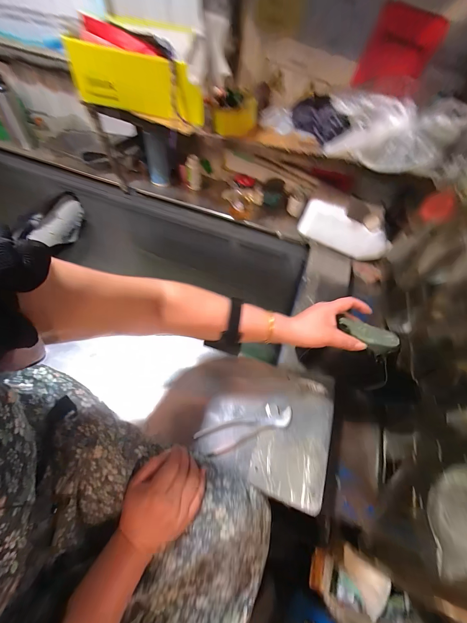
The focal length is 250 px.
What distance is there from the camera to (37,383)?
431mm

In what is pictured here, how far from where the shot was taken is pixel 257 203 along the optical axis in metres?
0.92

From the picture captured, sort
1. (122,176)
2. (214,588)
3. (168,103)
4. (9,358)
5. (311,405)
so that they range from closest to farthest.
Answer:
(9,358) → (214,588) → (311,405) → (168,103) → (122,176)

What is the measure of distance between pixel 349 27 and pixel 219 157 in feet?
1.57

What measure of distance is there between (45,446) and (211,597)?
350 mm

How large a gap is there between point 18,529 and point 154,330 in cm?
23.1

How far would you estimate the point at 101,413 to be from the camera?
1.337 feet

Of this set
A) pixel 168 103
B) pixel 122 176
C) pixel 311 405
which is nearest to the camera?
pixel 311 405

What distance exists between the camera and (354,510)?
1.520 ft

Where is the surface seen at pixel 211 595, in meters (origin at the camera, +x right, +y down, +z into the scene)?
(-0.034, 0.447, 0.394)

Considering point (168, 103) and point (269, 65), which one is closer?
point (168, 103)

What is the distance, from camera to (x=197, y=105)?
0.60 metres

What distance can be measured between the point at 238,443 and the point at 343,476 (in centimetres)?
25.2

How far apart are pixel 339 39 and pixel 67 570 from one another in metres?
1.25

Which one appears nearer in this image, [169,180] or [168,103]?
[168,103]

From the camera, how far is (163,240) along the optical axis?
84.5 cm

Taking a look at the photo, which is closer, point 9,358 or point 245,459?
point 9,358

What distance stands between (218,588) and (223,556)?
74 millimetres

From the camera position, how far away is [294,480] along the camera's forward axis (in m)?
0.44

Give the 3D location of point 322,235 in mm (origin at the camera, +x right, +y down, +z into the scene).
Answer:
(292, -248, 822)

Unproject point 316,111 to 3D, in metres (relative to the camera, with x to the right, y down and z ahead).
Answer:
(0.221, -0.530, 0.664)

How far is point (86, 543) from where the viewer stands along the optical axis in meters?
0.35

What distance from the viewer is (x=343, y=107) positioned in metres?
0.59
